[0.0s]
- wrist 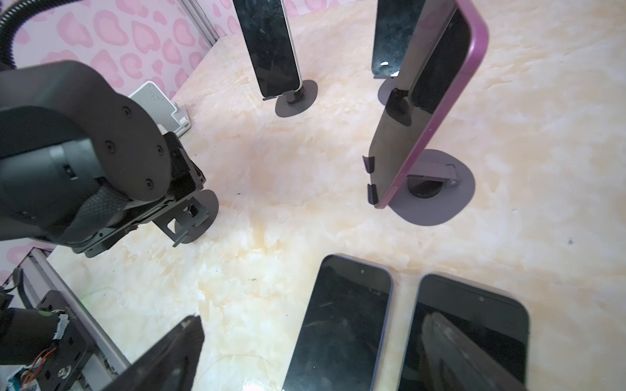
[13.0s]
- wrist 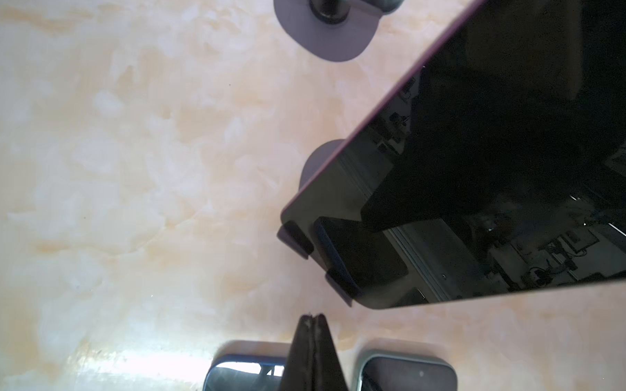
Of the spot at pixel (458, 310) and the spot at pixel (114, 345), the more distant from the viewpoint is the spot at pixel (458, 310).
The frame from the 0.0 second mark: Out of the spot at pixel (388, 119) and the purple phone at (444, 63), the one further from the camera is the spot at pixel (388, 119).
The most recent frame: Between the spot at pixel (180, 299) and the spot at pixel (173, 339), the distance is 2.1 cm.
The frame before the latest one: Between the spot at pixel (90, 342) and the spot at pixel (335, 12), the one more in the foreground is the spot at pixel (90, 342).
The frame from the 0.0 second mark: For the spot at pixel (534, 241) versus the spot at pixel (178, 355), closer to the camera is the spot at pixel (178, 355).
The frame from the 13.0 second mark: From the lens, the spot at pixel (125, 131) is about 14.4 cm away.
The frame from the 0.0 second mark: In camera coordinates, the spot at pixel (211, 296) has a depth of 28.0 cm.
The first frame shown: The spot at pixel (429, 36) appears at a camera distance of 13.7 cm.
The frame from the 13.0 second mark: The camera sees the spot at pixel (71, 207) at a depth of 13.3 cm.
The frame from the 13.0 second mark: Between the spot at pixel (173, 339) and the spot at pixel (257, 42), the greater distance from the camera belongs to the spot at pixel (257, 42).
